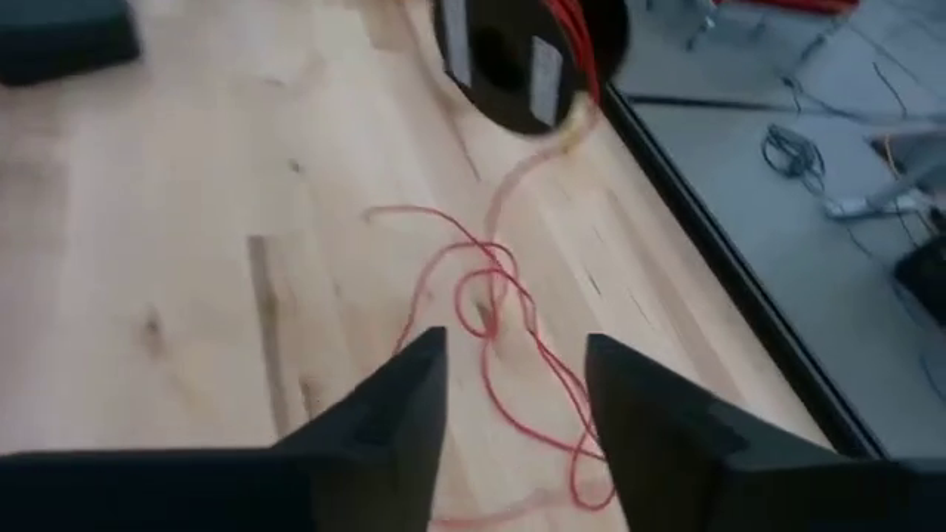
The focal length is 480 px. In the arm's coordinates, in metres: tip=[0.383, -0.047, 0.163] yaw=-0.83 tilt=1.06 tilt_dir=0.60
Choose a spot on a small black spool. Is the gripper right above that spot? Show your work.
Small black spool: pixel (504, 45)
Spot straight below the gripper: (409, 513)
Error right in the image ~ -0.006 m (measured in the arm's xy plane; from this camera angle, the point appears right of the landing spot)
Error up in the image ~ 0.111 m
Image right, in the arm's axes = (cos(yaw), sin(yaw)) = (cos(-0.83), sin(-0.83)) = (0.675, -0.738)
Image up, in the arm's axes = (-sin(yaw), cos(yaw)) = (0.738, 0.675)
Move = error right * image right + error up * image up = -0.006 * (0.675, -0.738) + 0.111 * (0.738, 0.675) = (0.078, 0.079) m
Target = tip + move = (0.383, -0.047) + (0.078, 0.079) = (0.461, 0.032) m
Distance to move = sqrt(0.078**2 + 0.079**2) = 0.111 m
Lined up (within 0.02 m)? 0.111 >= 0.02, so no
